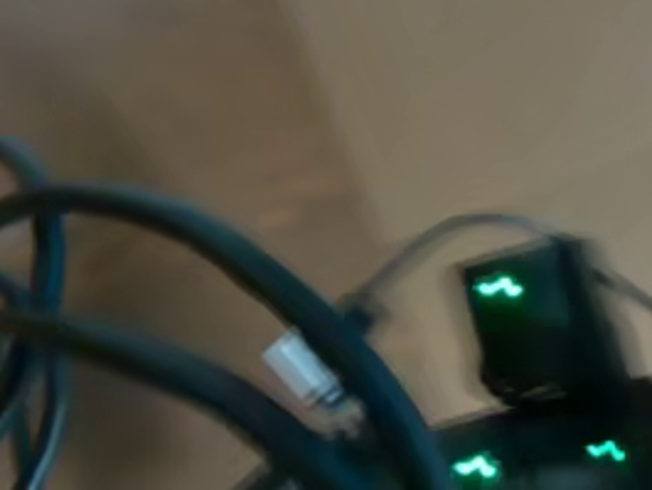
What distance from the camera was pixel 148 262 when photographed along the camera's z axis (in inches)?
22.35

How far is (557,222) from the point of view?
848 mm

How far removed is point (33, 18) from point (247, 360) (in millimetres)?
284

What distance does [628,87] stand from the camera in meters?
0.797

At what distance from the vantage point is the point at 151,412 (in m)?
0.519

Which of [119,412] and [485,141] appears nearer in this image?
[119,412]

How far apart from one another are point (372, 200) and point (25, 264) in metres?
0.510

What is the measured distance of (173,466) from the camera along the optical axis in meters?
0.519

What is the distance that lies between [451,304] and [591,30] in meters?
0.337

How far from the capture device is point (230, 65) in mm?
775

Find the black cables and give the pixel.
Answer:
(168, 225)

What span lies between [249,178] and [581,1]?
394 mm

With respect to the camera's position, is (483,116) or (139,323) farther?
(483,116)

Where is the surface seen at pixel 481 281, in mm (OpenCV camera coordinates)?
(72, 17, 360)

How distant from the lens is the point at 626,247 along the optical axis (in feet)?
2.689

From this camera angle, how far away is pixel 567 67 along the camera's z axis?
0.821 m

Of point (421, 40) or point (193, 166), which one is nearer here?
point (193, 166)

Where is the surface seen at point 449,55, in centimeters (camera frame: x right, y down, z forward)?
(13.8, -21.0, 87.1)
